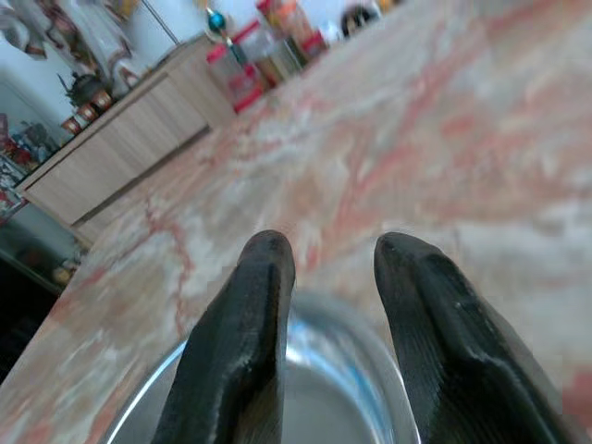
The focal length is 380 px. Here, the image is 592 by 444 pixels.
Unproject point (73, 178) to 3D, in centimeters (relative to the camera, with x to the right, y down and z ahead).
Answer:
(-61.0, -10.9, 102.9)

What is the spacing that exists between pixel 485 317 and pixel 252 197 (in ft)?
1.249

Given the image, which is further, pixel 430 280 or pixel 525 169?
pixel 525 169

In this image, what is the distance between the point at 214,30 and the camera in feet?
4.239

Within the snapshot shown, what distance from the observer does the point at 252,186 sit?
46.1cm

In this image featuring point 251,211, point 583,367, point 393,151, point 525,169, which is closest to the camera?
point 583,367

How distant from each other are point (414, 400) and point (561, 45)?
13.02 inches

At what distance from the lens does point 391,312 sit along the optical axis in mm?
93

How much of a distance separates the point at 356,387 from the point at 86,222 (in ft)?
3.763

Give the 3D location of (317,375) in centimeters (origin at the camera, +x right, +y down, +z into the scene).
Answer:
(1.1, 7.7, 18.5)

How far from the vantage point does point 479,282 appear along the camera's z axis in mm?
185

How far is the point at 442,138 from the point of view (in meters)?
0.295

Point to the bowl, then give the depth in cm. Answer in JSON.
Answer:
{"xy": [324, 388], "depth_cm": 17.9}

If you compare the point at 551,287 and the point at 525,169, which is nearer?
the point at 551,287

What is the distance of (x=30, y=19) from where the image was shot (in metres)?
1.099

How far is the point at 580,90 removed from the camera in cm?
24.3

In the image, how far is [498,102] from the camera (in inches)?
11.22

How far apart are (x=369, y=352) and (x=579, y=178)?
0.144 metres
